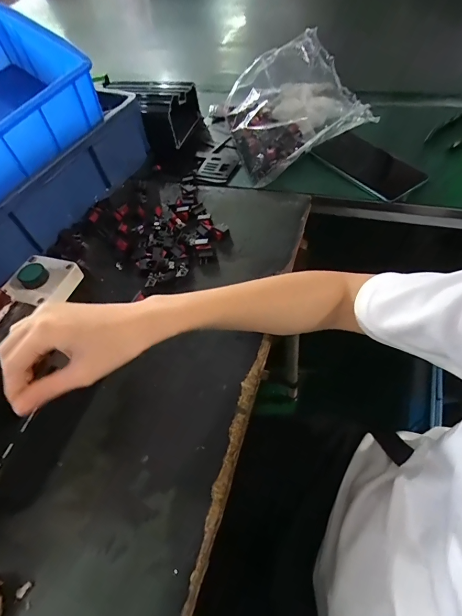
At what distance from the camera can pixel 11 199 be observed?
0.42 metres

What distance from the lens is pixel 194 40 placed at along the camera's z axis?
1.14 m

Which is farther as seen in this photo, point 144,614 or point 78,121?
point 78,121

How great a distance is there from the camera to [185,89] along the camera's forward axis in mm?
580

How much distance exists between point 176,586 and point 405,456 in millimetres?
263

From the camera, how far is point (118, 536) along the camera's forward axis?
0.29 meters

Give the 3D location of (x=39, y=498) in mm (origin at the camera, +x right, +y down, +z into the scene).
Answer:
(-167, 167, 308)

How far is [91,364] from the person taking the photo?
0.28 meters

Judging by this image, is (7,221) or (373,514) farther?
(7,221)

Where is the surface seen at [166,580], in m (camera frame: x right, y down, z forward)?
(-0.049, 0.206, 0.266)

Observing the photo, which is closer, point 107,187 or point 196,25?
point 107,187

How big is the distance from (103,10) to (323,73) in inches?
47.59

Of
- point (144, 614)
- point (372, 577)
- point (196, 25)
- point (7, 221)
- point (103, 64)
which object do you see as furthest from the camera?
point (103, 64)

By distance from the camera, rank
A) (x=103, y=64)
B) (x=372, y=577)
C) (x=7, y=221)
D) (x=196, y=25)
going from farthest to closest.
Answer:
(x=103, y=64) > (x=196, y=25) > (x=7, y=221) > (x=372, y=577)

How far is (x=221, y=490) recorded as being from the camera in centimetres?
29.9

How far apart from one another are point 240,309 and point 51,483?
0.755 ft

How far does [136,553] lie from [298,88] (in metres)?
0.68

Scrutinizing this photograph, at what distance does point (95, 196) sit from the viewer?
52.8 centimetres

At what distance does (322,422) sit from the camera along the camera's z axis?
1.676 ft

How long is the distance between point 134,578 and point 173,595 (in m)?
0.03

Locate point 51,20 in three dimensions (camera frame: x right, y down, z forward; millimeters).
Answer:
(-687, -1100, 1352)

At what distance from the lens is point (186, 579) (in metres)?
0.27

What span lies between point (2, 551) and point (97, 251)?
33.5 centimetres
